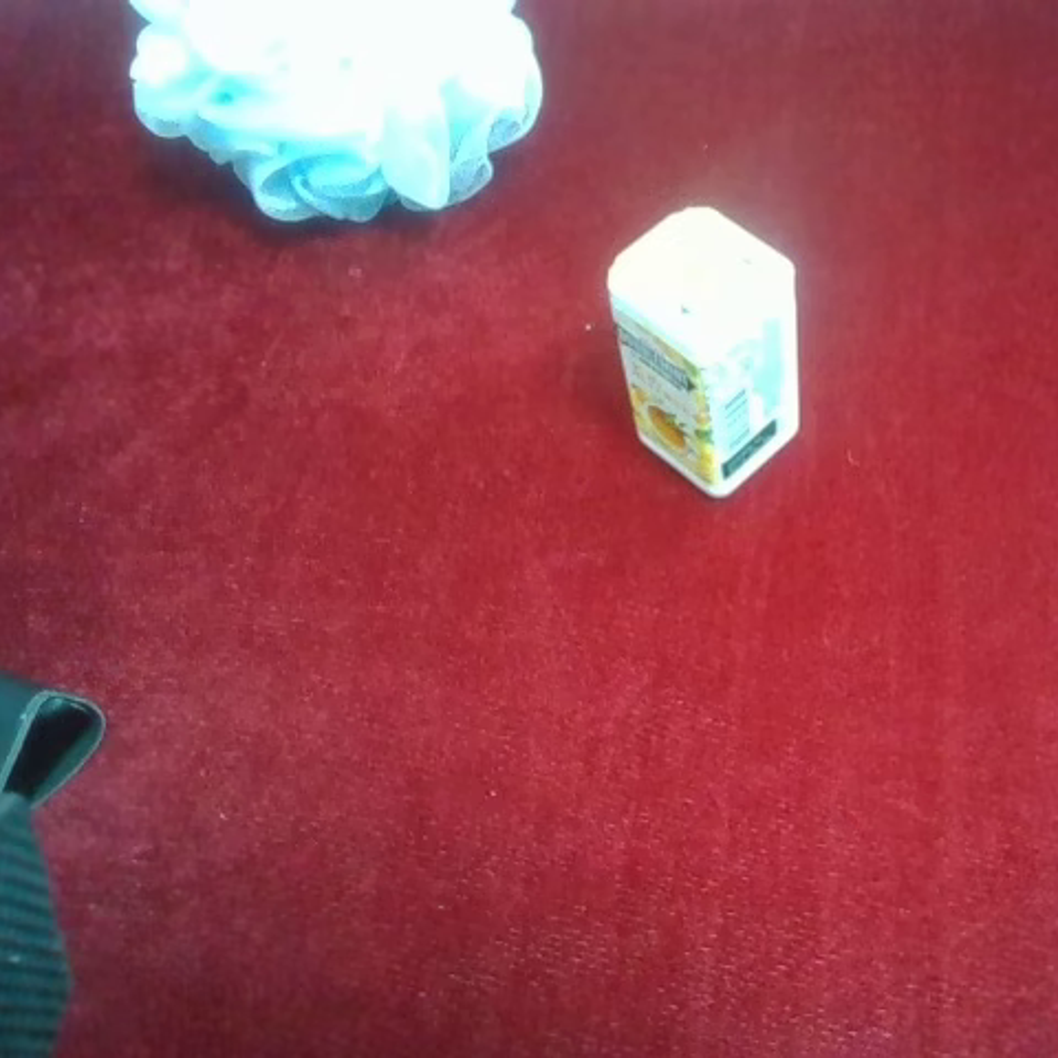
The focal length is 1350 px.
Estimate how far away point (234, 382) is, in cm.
47.5
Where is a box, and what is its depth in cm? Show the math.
Position in the image: (699, 292)
Endpoints: (698, 207), (710, 494)
Size in the image = sqrt((710 - 698)**2 + (494 - 207)**2) = 287 px
Real size ~ 8.8 cm
Depth = focal length * real size / size in the image = 1350 * 8.8 / 287 = 41.4 cm
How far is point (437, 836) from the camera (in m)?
0.381
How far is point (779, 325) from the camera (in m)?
0.388
